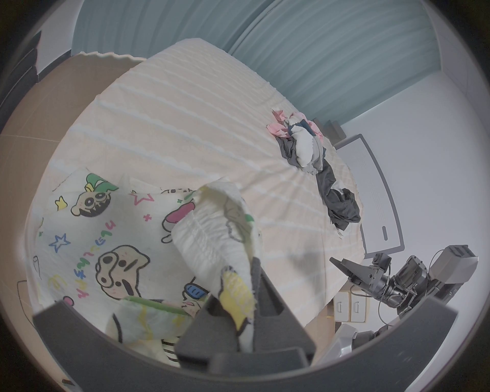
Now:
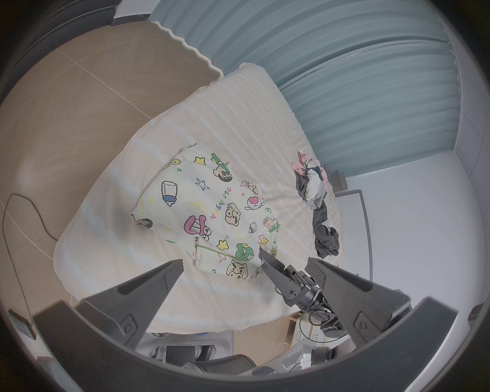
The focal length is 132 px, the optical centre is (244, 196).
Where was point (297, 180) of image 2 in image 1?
[281, 146]
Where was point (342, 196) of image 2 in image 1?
[343, 146]
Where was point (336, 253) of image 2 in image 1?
[358, 219]
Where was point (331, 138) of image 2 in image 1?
[311, 87]
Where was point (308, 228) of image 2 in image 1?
[316, 201]
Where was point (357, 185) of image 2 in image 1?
[355, 130]
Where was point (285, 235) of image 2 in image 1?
[281, 232]
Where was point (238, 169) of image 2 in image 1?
[158, 173]
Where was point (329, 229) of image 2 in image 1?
[341, 191]
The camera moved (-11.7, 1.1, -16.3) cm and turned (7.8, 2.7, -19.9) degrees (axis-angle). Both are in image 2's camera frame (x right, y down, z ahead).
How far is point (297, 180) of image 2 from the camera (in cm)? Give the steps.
In image 1: (281, 146)
Lens distortion: small
Without the rotation = (281, 146) rotated by (-7.8, -2.7, 19.9) degrees = (284, 179)
Parallax in x = 284 - 297 = -13 px
Pixels from centre = 284 - 244 = 40 px
Depth = (focal length × move right - pixels from centre × move ahead) / parallax = (132 × (-11.7) - 40 × (-16.3)) / (-13) = (-1544.4 - (-652)) / (-13) = -892.4 / (-13) = 68.6 cm
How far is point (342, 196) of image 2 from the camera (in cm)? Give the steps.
In image 1: (343, 146)
Lens distortion: too large to triangulate
Depth ≈ 175.9 cm
